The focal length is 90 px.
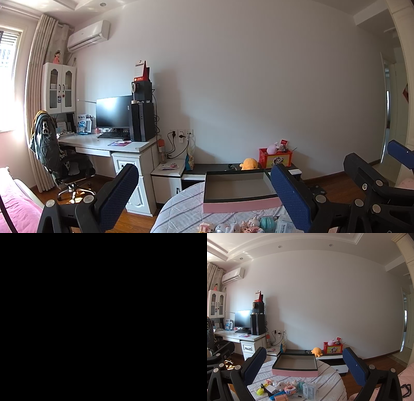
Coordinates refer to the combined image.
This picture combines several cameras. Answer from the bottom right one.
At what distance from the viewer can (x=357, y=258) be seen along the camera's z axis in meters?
1.737

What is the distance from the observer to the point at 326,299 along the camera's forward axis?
1.725 metres

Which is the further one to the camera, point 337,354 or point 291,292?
point 291,292

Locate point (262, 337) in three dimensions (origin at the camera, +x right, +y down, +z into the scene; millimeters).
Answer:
(-860, 355, 1437)

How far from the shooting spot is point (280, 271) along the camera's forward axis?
1706 mm

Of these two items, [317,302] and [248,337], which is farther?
[317,302]

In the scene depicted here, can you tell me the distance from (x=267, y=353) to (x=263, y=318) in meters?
0.647

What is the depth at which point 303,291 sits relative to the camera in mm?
1716

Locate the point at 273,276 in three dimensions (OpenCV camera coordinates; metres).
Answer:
(-0.783, -0.885, 1.702)

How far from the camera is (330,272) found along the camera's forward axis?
173.2cm

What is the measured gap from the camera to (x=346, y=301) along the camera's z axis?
173.5cm

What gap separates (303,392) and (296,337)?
143.1 centimetres

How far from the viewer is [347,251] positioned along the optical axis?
1.635m

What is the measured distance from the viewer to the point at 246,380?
0.055m

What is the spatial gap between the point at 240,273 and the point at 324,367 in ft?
8.192

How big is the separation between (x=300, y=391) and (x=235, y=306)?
2.344 meters

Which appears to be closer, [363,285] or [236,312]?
[236,312]
